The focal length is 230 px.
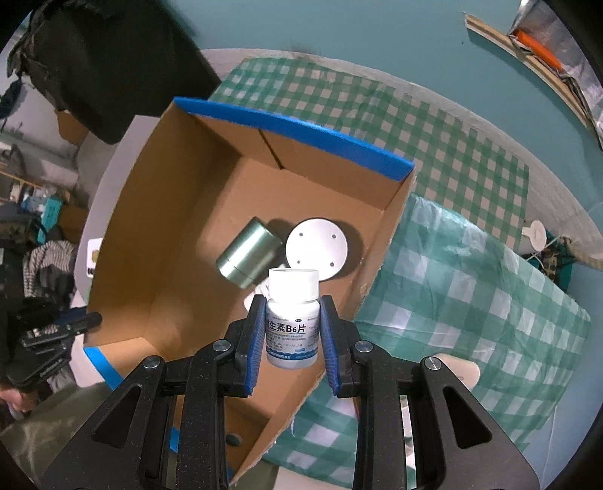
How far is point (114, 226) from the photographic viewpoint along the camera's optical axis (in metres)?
0.183

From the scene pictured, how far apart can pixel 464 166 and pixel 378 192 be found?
1.883ft

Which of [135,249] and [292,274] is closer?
[292,274]

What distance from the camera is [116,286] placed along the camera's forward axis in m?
0.208

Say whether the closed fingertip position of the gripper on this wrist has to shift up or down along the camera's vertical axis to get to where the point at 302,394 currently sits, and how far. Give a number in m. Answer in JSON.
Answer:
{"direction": "down", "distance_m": 0.065}

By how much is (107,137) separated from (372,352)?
1222 millimetres

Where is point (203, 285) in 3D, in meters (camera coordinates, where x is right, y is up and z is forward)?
(-0.106, -0.051, 0.264)

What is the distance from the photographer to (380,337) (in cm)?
21.6

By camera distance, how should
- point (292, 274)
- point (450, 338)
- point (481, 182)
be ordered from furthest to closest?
1. point (481, 182)
2. point (450, 338)
3. point (292, 274)

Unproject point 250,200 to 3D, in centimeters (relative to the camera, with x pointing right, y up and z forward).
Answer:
(-4.8, 5.1, 26.4)

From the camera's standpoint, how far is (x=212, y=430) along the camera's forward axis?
0.041m

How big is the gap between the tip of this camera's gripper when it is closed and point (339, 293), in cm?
11.2

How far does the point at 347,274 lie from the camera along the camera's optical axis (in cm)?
23.0

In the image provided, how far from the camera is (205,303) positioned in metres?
0.260

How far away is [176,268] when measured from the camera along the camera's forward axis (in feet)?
0.905

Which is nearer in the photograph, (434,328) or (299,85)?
(434,328)

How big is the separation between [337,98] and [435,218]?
1.940 feet

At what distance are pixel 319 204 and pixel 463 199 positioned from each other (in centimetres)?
52.9

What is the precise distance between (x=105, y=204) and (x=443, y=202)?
79.0 centimetres

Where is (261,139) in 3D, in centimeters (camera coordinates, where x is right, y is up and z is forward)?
(-2.8, 9.6, 19.7)

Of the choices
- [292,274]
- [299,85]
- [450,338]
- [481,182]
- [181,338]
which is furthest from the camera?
[299,85]

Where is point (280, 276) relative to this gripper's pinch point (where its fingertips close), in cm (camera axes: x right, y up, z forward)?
(-0.6, 2.2, -2.5)

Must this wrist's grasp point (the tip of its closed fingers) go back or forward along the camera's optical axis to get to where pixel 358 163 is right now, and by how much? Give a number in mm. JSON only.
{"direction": "forward", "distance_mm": 23}

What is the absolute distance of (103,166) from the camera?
1064 millimetres

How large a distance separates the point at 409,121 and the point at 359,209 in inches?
20.92

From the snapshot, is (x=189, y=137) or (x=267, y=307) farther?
(x=189, y=137)

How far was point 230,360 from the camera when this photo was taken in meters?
0.073
